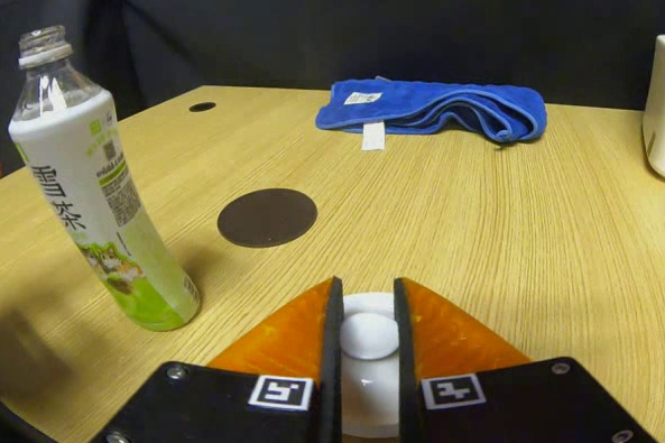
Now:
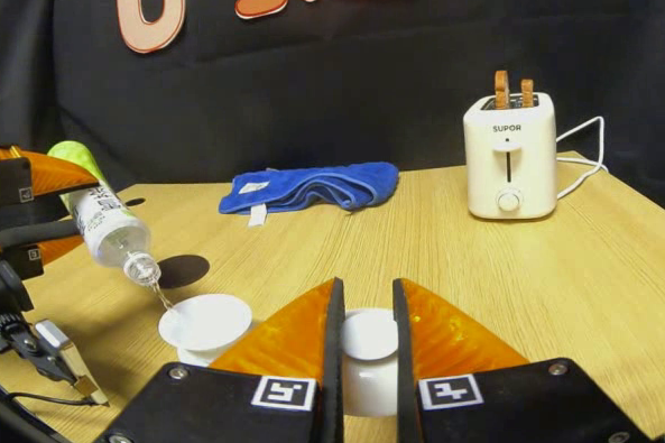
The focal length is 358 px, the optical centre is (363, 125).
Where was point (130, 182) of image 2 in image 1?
[197, 83]
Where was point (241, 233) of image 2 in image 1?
[355, 161]
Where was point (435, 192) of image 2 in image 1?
[596, 137]
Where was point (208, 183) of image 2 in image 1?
[298, 89]
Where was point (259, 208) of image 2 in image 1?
[375, 126]
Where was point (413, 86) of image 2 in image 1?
[584, 6]
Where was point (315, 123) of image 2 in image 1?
[455, 31]
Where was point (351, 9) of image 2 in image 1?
out of view
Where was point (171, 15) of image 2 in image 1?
out of view
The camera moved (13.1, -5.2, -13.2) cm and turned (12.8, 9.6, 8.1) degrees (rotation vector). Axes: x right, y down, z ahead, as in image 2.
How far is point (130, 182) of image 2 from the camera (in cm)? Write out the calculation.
Match in image 1: (197, 83)
Lens distortion: too large to triangulate
Depth by eye ≈ 88.1 cm
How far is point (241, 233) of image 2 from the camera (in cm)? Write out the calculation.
Match in image 1: (355, 161)
Lens distortion: too large to triangulate
Depth by eye ≈ 53.0 cm
